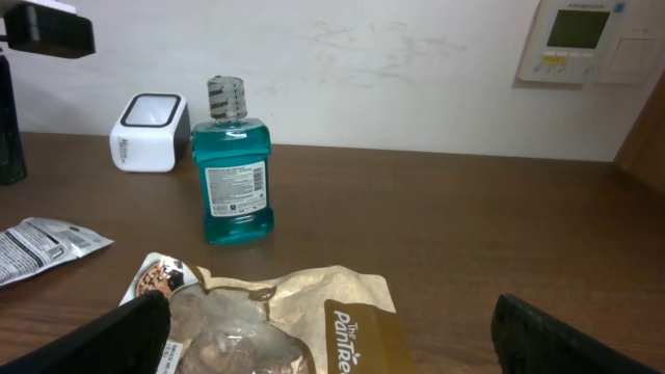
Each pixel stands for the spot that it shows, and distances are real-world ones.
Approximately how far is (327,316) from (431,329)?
0.102 metres

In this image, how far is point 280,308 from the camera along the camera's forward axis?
0.264 meters

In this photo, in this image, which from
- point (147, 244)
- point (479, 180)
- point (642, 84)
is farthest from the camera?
point (642, 84)

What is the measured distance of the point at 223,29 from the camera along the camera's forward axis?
1.766 ft

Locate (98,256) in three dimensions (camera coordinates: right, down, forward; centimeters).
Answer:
(-24.0, 7.3, 34.7)

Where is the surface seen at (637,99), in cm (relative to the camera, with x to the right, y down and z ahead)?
(55.6, -15.7, 60.3)

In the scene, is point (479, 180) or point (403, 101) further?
point (403, 101)

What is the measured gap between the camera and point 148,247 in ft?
1.189

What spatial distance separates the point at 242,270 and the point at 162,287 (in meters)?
0.083

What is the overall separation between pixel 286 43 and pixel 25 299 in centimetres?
46.5

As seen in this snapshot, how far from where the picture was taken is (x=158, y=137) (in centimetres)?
48.2

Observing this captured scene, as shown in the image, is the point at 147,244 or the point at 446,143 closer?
the point at 147,244

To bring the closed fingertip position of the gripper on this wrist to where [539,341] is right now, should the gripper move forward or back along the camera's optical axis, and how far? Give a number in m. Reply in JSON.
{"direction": "back", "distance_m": 0.021}

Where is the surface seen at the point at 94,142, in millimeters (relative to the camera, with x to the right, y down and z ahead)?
(-418, -76, 593)

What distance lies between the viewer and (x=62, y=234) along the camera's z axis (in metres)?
0.340

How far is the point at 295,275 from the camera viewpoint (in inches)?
11.55

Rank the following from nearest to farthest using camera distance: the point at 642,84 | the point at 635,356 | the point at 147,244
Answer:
the point at 635,356 → the point at 147,244 → the point at 642,84

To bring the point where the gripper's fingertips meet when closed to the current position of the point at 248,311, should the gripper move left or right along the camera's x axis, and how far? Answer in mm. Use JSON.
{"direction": "left", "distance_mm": 63}

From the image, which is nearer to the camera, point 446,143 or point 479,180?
point 479,180

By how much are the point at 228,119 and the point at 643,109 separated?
735mm

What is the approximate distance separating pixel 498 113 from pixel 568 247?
0.962 feet

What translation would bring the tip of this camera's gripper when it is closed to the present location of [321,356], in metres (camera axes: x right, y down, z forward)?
(-0.005, 0.080, 0.131)

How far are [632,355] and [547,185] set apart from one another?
1.060ft

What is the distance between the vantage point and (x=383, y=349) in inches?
9.54

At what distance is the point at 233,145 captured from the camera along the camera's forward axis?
12.56 inches

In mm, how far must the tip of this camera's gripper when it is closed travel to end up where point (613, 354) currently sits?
62

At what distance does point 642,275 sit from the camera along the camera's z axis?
0.369 meters
